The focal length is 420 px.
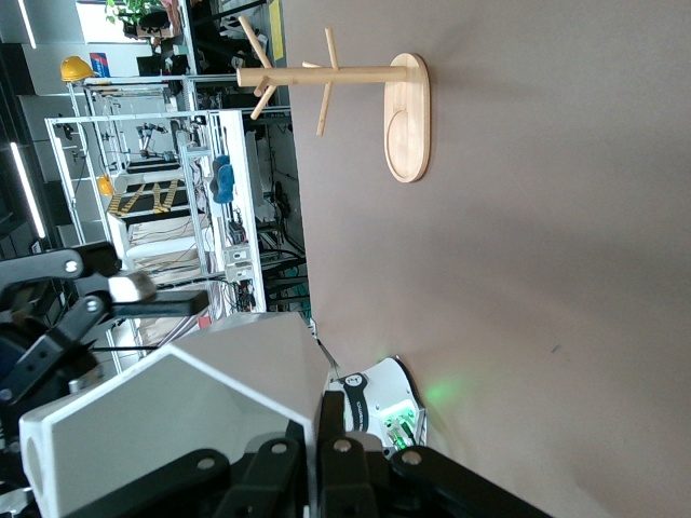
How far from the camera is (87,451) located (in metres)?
0.14

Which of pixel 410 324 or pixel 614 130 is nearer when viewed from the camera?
pixel 614 130

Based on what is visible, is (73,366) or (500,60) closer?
(73,366)

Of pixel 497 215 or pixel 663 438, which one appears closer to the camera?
pixel 663 438

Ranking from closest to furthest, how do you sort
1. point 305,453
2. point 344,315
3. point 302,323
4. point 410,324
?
1. point 305,453
2. point 302,323
3. point 410,324
4. point 344,315

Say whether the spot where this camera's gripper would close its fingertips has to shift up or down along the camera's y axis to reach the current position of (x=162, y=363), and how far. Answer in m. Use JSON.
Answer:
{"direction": "up", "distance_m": 0.019}

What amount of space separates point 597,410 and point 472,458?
0.36m

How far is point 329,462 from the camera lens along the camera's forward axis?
0.359 feet

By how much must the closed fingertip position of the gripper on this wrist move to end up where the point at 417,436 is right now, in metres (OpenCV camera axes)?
(0.179, 0.370, 0.852)

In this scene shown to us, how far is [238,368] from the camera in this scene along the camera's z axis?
0.14m

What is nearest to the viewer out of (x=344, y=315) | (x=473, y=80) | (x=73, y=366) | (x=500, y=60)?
(x=73, y=366)

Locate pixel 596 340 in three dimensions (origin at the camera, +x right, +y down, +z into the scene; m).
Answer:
(0.309, 0.099, 0.515)

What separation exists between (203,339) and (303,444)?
0.190 feet

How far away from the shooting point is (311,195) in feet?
4.86

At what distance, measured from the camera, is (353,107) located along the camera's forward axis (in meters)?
1.03

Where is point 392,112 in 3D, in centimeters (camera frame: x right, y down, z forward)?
(9.0, -30.2, 85.1)

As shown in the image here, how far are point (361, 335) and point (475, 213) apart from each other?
687mm

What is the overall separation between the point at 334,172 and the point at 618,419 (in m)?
0.94

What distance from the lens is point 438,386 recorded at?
89.9cm

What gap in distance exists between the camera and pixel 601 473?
54.4 centimetres

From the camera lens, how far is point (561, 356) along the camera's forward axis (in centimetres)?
57.1

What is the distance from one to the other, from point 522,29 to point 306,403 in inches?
22.72

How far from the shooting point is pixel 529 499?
68.8cm

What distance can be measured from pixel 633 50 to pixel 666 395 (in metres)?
0.36

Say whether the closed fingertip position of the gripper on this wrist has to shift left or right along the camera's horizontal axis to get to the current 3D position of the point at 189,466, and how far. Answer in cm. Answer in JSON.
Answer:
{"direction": "left", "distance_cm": 3.0}

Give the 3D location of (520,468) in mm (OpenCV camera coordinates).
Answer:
(290, 351, 697)

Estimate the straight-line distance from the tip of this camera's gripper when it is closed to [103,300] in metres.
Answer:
0.16
